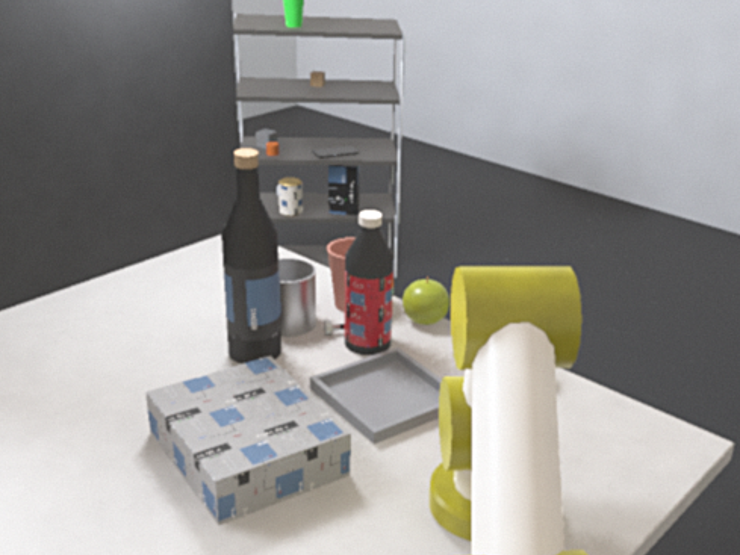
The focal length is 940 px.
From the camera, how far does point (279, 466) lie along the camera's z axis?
1055 mm

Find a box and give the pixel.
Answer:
(247,437)

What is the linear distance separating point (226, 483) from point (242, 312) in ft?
1.10

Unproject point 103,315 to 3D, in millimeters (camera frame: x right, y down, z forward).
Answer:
(-402, 59, 1471)

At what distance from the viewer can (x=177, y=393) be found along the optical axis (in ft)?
3.83

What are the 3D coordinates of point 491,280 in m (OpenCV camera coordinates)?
(0.115, 0.003, 0.884)

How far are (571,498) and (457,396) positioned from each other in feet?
0.74

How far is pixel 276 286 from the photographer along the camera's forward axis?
1.32 metres

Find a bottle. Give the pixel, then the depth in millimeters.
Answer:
(368, 289), 1327 millimeters

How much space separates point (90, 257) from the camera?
1562 mm

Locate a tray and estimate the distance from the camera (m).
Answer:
(382, 393), 1.278 m

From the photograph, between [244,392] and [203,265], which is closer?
[244,392]

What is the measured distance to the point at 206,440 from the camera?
108.1 centimetres

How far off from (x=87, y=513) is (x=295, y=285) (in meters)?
0.46

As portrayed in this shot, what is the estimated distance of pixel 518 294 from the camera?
87.5cm

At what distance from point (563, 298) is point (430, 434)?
0.39 meters

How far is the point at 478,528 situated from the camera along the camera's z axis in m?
0.77

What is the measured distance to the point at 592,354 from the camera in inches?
110.14
